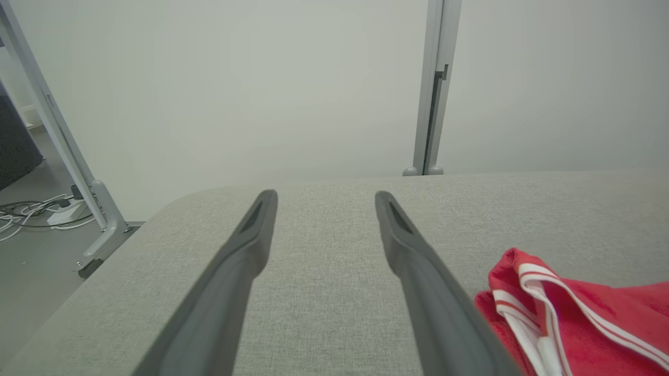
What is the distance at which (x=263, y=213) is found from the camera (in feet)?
0.28

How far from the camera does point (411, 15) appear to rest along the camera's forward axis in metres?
0.56

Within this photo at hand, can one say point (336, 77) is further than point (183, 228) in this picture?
Yes

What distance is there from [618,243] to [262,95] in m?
0.70

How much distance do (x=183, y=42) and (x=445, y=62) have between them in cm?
63.7

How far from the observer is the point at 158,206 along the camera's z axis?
874mm

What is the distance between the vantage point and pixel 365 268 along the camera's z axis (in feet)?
0.84

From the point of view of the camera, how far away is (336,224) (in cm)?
32.6

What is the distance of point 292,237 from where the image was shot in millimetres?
311

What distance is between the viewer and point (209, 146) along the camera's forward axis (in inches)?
29.61

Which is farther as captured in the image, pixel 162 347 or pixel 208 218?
pixel 208 218

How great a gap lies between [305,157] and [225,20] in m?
0.39

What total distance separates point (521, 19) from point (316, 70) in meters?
0.47

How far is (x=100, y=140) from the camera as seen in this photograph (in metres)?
0.76

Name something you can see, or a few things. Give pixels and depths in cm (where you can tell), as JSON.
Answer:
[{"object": "metal frame leg", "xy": [99, 209], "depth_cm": 85.7}, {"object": "garment", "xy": [600, 324]}]

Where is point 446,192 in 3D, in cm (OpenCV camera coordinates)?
(16.8, 2.0, 38.4)

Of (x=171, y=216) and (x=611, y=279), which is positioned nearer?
(x=611, y=279)

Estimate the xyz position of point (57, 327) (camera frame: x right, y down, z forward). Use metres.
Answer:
(-0.274, 0.147, 0.232)
